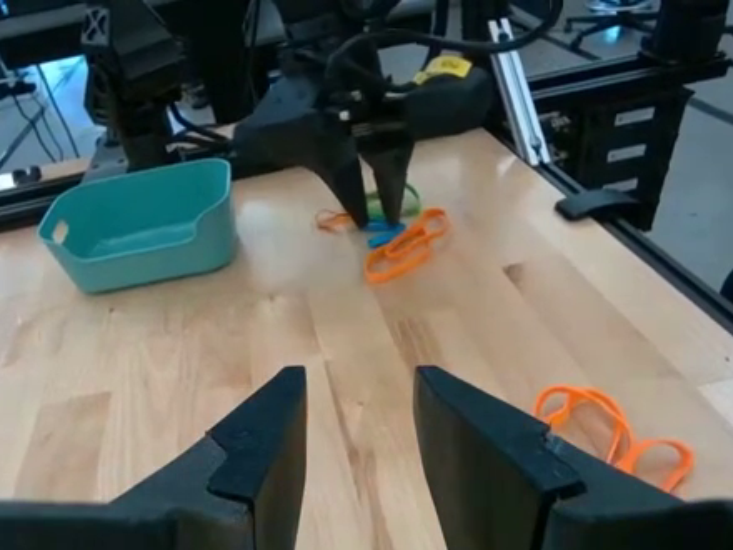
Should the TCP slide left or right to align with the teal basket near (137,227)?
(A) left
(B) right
(A) left

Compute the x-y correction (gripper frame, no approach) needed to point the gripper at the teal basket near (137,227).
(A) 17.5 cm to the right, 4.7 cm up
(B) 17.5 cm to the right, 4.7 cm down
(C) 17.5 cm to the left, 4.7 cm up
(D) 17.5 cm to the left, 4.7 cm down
(D) 17.5 cm to the left, 4.7 cm down

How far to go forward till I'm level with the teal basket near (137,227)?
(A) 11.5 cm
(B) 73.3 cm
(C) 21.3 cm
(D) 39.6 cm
(D) 39.6 cm

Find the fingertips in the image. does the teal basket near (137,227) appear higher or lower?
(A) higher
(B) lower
(A) higher

